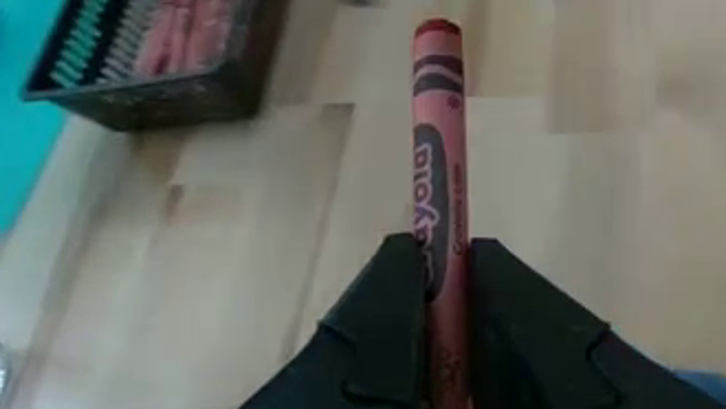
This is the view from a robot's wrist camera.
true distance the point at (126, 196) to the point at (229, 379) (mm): 117
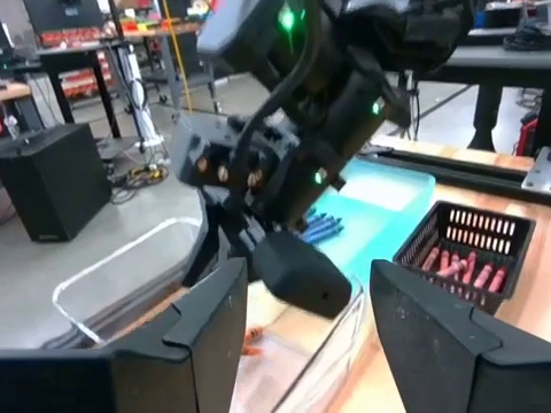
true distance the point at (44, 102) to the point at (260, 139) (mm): 3548
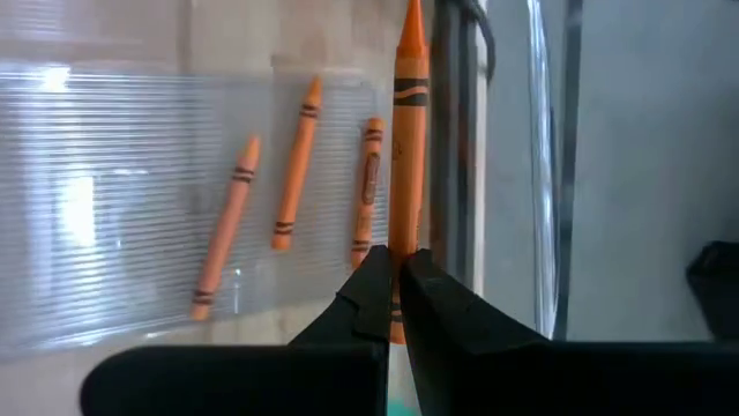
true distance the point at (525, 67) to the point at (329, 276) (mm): 190
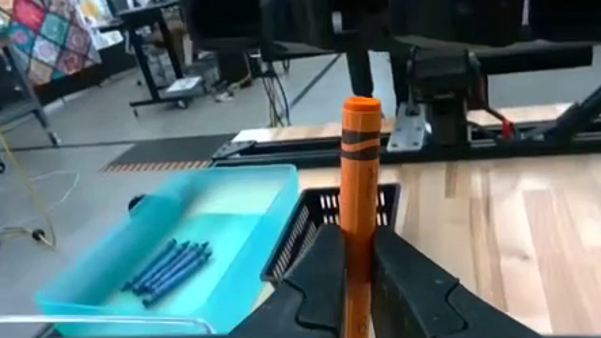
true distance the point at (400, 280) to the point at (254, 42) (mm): 151
